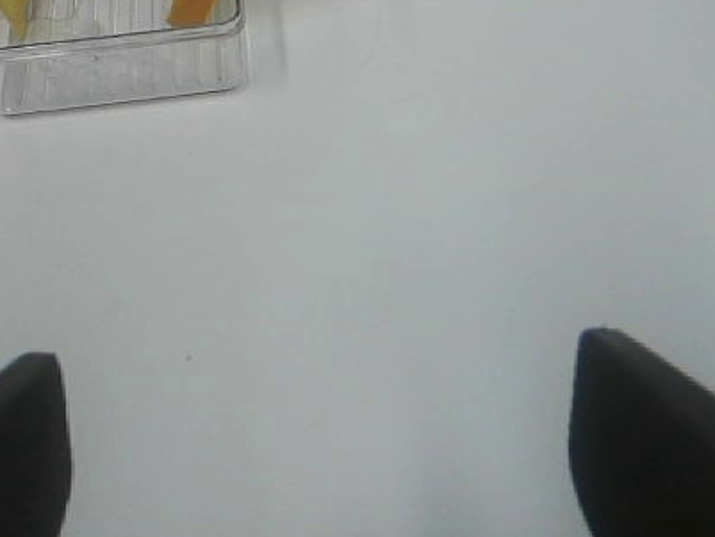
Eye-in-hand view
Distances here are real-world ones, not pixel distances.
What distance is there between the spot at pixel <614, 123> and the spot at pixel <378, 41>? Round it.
~0.12 m.
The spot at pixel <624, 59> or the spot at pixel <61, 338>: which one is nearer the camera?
The spot at pixel <61, 338>.
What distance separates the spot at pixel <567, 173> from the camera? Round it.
~0.40 m.
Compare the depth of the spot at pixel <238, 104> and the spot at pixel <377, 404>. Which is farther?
The spot at pixel <238, 104>.
